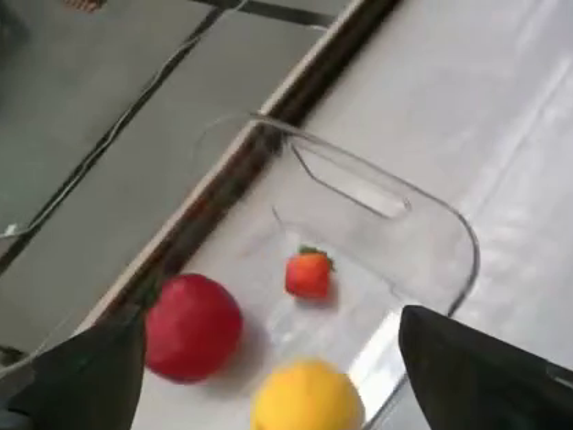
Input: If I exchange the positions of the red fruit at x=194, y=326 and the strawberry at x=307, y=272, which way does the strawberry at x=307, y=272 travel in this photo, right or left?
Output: left
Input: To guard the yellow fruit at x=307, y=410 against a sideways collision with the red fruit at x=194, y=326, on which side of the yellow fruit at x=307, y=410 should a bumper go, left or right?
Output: left
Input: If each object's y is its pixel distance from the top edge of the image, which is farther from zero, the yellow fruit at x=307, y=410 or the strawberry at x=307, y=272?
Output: the yellow fruit
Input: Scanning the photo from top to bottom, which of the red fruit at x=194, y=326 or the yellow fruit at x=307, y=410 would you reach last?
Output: the yellow fruit
